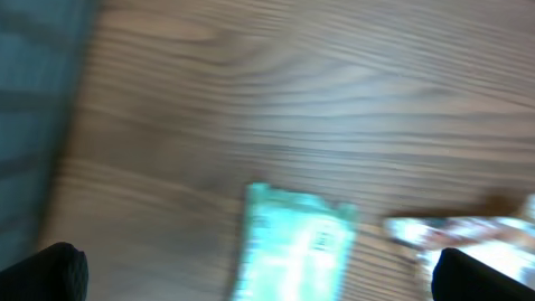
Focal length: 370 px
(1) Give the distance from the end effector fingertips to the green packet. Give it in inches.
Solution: 6.9 inches.
